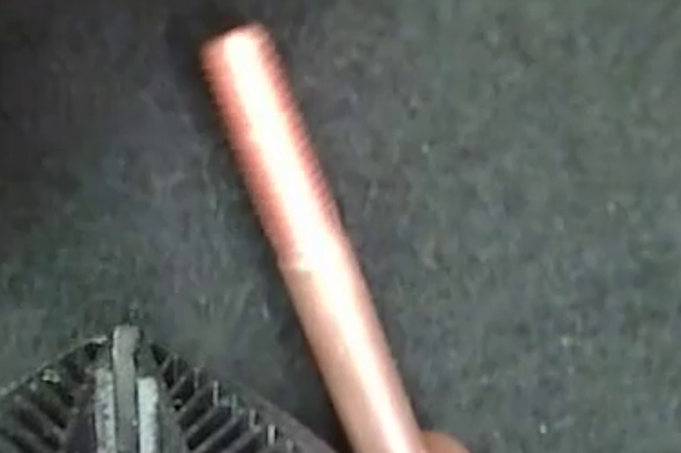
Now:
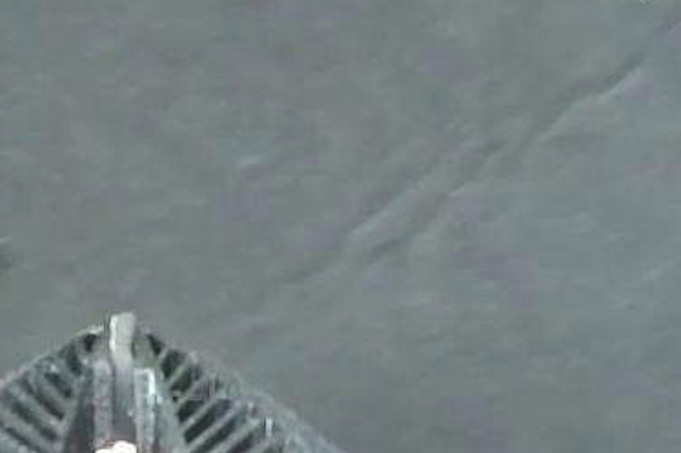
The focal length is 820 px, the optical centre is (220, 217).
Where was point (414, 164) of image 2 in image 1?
out of view
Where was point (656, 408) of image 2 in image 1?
out of view
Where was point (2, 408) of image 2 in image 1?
on the gripper
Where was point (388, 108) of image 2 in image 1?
out of view
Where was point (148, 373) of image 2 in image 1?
moved
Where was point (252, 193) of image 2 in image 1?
out of view
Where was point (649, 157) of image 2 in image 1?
out of view
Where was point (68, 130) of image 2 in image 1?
out of view
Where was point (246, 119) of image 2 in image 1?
out of view
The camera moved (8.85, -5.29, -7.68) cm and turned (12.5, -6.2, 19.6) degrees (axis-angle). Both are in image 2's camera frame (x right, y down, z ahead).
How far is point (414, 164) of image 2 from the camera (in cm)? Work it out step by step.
Same point in image 1: out of view, so can't triangulate
Estimated depth ≈ 17.2 cm
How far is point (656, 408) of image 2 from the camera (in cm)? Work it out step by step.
Same point in image 1: out of view, so can't triangulate
Estimated depth ≈ 17.1 cm
